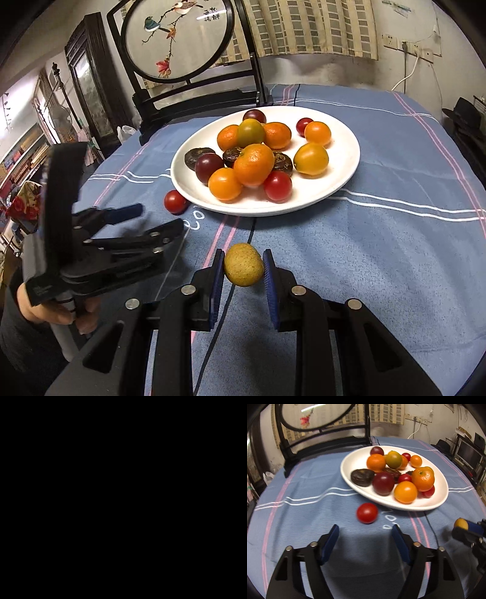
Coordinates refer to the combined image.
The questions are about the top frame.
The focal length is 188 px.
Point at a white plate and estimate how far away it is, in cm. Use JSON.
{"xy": [343, 180], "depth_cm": 15.8}
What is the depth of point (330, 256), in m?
0.15
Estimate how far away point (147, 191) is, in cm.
26.8
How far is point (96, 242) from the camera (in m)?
0.11
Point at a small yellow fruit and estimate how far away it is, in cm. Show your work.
Location: (244, 264)
Edges: (244, 242), (244, 287)
Size in pixels = 287 − 242 = 45 px
Real size ≈ 2.7 cm
Distance = focal length × real size / size in pixels = 188 × 2.7 / 45 = 11.3 cm
